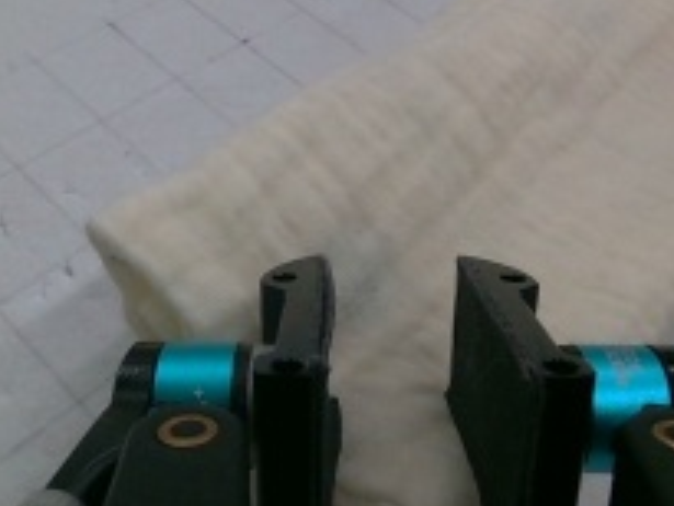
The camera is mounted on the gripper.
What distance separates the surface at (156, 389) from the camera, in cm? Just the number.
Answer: 7.8
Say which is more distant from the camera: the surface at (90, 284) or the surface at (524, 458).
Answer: surface at (90, 284)
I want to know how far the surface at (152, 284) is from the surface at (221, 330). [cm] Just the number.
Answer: 1.2
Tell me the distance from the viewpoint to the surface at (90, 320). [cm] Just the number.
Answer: 11.6
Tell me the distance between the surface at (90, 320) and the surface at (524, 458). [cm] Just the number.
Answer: 7.4
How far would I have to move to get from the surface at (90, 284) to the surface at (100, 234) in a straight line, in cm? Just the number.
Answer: 1.6
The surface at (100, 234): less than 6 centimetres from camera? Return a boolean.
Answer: False
